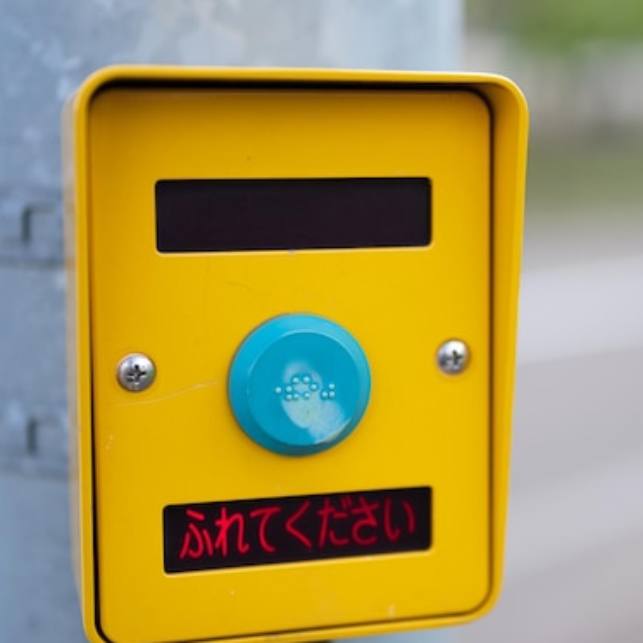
please estimate depth for the round teal button at 299,385
I need it in centimetres. No need to be exact. Digits only. 79
depth of the black display panel at 290,212
I need it in centimetres. No need to be exact. Digits only. 81
Tell me the distance between the camera and the yellow metal housing at 273,285. I need it in centimetres. No need to be exact. Digits only. 80
For the log: distance between the black display panel at 290,212 and the yellow metal housing at 273,285, in centimetres? No need to be exact. Digits only. 3
Distance of the point at 102,290 from the lens, in centimetres? No need to be exact. Digits only. 78
Estimate the distance that separates the round teal button at 299,385 and the point at 221,355. I need it in centimetres. No need to be exact. Digits only. 3
